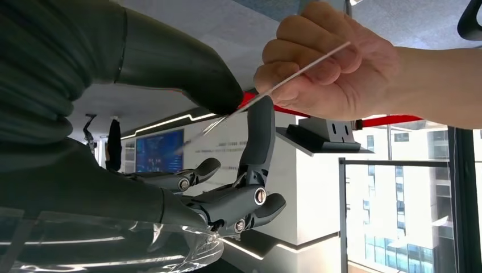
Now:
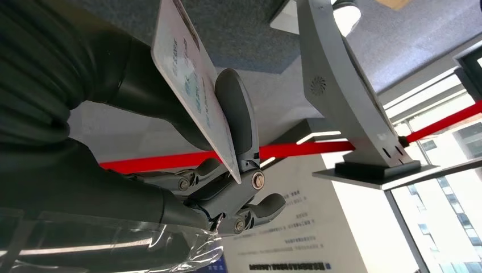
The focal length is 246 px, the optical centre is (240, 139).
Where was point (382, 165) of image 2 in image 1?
[325, 138]
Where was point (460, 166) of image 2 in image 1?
[407, 161]
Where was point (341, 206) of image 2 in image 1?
[296, 165]
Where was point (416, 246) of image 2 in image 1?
[346, 214]
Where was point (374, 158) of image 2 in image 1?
[321, 130]
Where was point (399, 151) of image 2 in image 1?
[346, 131]
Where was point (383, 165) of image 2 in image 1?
[325, 138]
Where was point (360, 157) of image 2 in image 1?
[311, 125]
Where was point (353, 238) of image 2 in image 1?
[295, 194]
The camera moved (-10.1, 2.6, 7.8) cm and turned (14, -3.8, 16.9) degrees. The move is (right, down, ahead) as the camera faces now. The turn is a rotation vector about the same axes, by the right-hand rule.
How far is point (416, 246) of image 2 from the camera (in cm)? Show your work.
Same point in image 1: (346, 214)
Lens distortion: small
Corrected for the turn = (346, 214) rotated by (-14, 3.8, -16.9) degrees = (407, 246)
Shift in x = 407 − 416 = -9 px, too small to triangulate
Estimated depth ≈ 344.7 cm
